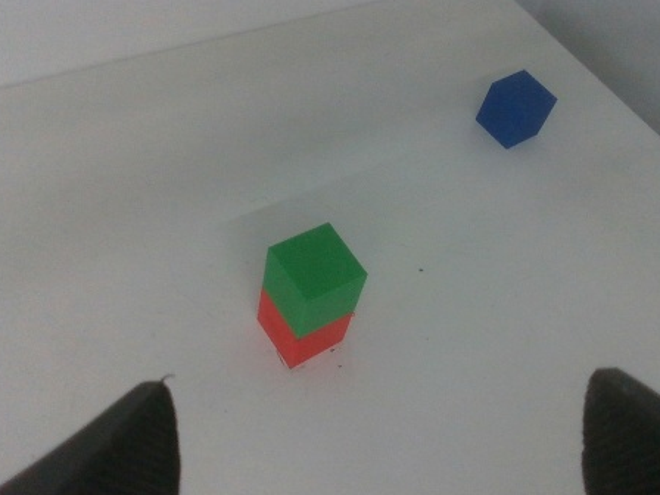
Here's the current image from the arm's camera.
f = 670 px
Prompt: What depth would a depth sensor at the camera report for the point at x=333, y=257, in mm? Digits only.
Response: 454

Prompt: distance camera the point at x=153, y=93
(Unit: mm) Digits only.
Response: 684

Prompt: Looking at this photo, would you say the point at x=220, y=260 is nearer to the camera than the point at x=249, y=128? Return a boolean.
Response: true

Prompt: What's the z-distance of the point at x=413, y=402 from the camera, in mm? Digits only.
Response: 516

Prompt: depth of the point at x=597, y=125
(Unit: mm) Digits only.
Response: 751

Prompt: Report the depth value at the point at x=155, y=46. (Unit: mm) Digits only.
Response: 715

